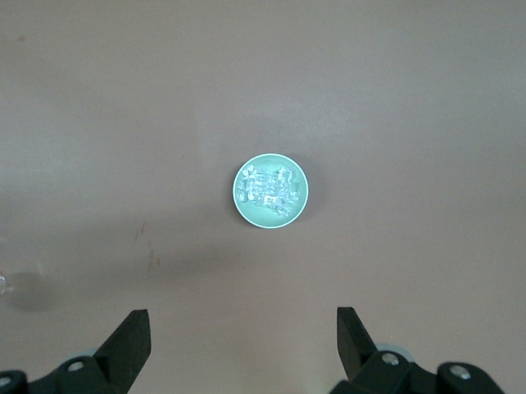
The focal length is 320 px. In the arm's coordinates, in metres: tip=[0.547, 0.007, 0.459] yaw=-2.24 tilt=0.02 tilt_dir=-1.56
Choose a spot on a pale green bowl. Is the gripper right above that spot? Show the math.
Pale green bowl: pixel (261, 217)
Spot straight below the gripper: (253, 206)
Gap right in the image: about 0.015 m
Gap up in the image: about -0.020 m
Image right, in the arm's axes = (cos(yaw), sin(yaw)) = (cos(-2.24), sin(-2.24)) = (-0.620, -0.784)
Image up, in the arm's axes = (-sin(yaw), cos(yaw)) = (0.784, -0.620)
Move = gap right * image right + gap up * image up = 0.015 * (-0.620, -0.784) + (-0.020) * (0.784, -0.620) = (-0.025, 0.001) m
Goal = tip + move = (0.547, 0.007) + (-0.025, 0.001) = (0.522, 0.008) m
Distance to move = sqrt((-0.025)^2 + 0.001^2) = 0.025 m
Lined up (within 0.02 m)? 0.025 >= 0.02, so no
